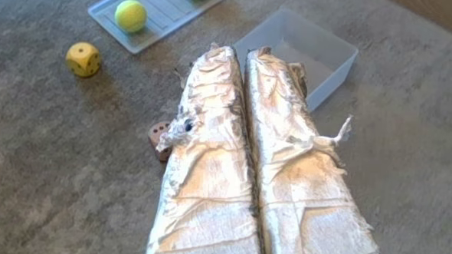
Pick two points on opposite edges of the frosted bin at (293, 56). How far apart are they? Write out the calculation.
Actual span ≈ 20.1 cm
Edge pixels: (249, 32), (341, 83)
Span in the image = √((341 - 249)² + (83 - 32)²) = 105 px
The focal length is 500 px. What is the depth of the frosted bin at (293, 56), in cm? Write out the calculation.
Depth = focal length × actual span / span in the image = 500 × 20.1 / 105 = 95.7 cm
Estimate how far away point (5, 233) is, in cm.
78.3
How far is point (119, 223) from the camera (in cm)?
78.0
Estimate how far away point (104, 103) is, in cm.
93.5
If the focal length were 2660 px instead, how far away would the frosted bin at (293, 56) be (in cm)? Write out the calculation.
Depth = focal length × actual span / span in the image = 2660 × 20.1 / 105 = 509.2 cm
